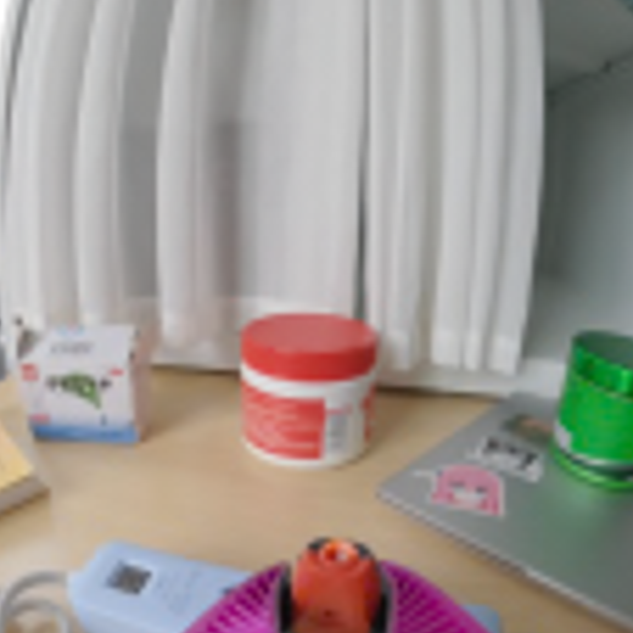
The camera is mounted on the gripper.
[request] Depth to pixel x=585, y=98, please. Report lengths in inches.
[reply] about 28.6 in
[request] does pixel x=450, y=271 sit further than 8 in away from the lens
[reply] yes
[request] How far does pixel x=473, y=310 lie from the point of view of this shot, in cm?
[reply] about 37.3 cm
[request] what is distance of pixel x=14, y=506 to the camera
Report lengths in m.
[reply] about 0.261 m
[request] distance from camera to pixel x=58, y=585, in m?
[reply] about 0.194 m
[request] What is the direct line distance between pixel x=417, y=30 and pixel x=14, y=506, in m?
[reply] about 0.440 m
